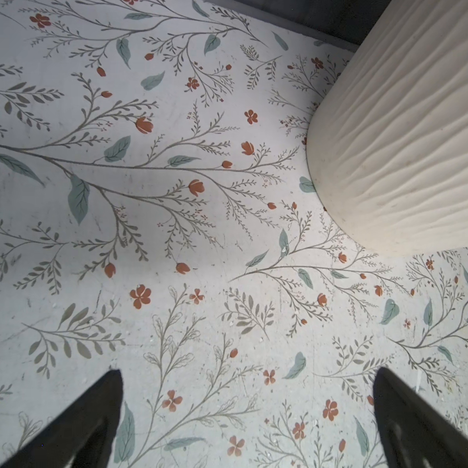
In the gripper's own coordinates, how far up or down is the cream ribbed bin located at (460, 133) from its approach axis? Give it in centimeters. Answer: up: 7
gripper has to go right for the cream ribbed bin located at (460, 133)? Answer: Yep
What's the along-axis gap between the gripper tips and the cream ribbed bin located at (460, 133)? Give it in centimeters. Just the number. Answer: 11
